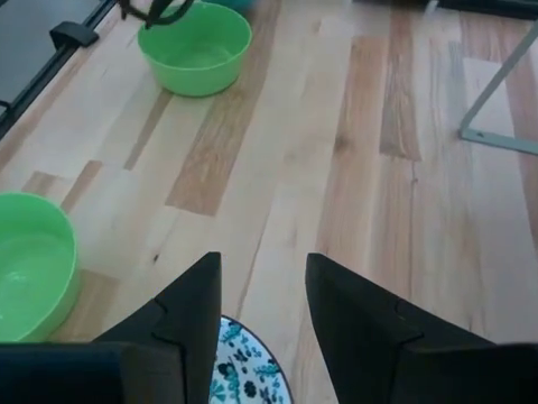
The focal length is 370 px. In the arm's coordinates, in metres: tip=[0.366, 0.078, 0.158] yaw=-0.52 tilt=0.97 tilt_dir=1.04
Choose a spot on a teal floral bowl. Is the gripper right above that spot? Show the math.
Teal floral bowl: pixel (248, 376)
Spot straight below the gripper: (242, 354)
Gap right in the picture ≈ 0.003 m
Gap up in the picture ≈ -0.011 m
Picture right, in the arm's axes = (cos(yaw), sin(yaw)) = (cos(-0.52), sin(-0.52)) = (0.868, -0.497)
Picture up, in the arm's axes = (-sin(yaw), cos(yaw)) = (0.497, 0.868)
Move = gap right * picture right + gap up * picture up = 0.003 * (0.868, -0.497) + (-0.011) * (0.497, 0.868) = (-0.003, -0.011) m
Goal = tip + move = (0.366, 0.078) + (-0.003, -0.011) = (0.363, 0.067) m
Length of the move = sqrt((-0.003)^2 + (-0.011)^2) = 0.011 m
Lined up (within 0.02 m)? 0.011 < 0.02, so yes
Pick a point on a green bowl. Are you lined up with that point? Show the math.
Green bowl: pixel (194, 49)
Spot straight below the gripper: (242, 354)
Gap right in the picture ≈ -0.048 m
Gap up in the picture ≈ 0.356 m
Picture right, in the arm's axes = (cos(yaw), sin(yaw)) = (cos(-0.52), sin(-0.52)) = (0.868, -0.497)
Picture up, in the arm's axes = (-sin(yaw), cos(yaw)) = (0.497, 0.868)
Move = gap right * picture right + gap up * picture up = -0.048 * (0.868, -0.497) + 0.356 * (0.497, 0.868) = (0.135, 0.333) m
Goal = tip + move = (0.366, 0.078) + (0.135, 0.333) = (0.501, 0.411) m
Length of the move = sqrt(0.135^2 + 0.333^2) = 0.359 m
Lined up (within 0.02 m)? 0.359 >= 0.02, so no
